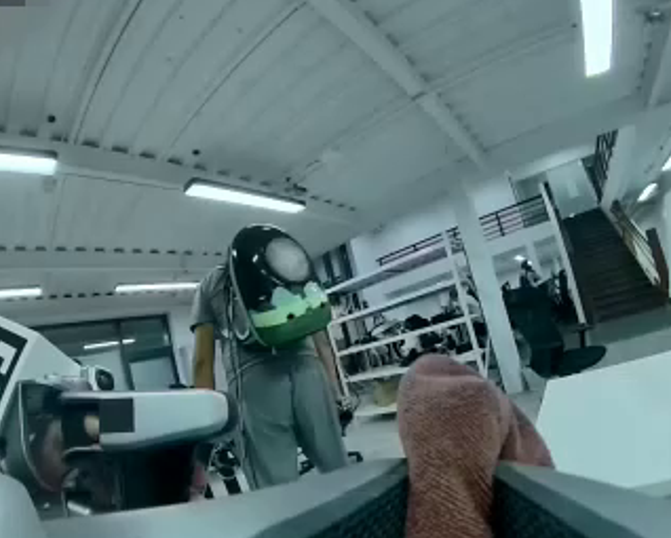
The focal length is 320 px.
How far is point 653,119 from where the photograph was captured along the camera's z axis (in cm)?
238.9

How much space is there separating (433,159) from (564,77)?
175.2cm

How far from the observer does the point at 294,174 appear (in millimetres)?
3617

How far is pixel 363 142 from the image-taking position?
325.4 centimetres

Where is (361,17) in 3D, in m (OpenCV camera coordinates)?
(0.053, -1.542, 1.774)

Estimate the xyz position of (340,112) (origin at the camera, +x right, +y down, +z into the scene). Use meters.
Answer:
(-0.010, -1.363, 2.780)

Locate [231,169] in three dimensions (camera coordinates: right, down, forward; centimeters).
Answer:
(-105.5, -97.1, 329.4)

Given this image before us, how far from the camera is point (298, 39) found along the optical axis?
1.985 meters

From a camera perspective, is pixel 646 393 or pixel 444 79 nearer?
pixel 646 393

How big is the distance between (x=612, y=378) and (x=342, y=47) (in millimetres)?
2474

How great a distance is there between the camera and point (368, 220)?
185.36 inches

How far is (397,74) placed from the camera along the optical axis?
82.63 inches

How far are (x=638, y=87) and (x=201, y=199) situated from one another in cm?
489.1

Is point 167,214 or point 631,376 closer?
point 631,376

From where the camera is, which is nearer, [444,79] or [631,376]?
[631,376]

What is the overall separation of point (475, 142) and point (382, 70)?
1620 millimetres

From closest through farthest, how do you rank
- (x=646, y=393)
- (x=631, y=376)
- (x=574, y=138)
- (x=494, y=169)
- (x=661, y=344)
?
(x=646, y=393) < (x=631, y=376) < (x=661, y=344) < (x=574, y=138) < (x=494, y=169)

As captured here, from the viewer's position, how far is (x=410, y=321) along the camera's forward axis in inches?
152.23

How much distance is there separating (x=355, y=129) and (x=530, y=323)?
96.04 inches

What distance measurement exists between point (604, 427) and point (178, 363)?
19.084 ft

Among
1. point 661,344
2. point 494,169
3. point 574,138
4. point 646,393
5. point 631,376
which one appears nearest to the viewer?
point 646,393

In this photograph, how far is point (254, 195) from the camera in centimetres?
305.8

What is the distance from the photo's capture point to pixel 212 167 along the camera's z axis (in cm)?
318.8
